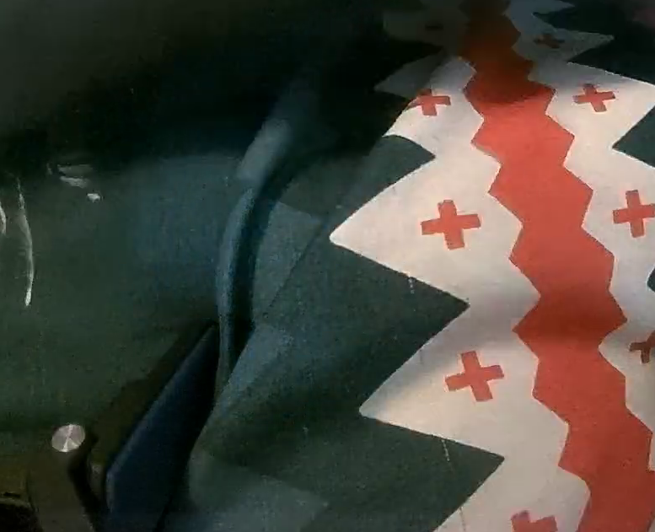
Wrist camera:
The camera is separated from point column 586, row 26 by 13 cm.
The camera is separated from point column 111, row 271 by 12 cm.
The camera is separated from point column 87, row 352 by 12 cm.
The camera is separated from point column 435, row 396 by 9 cm.
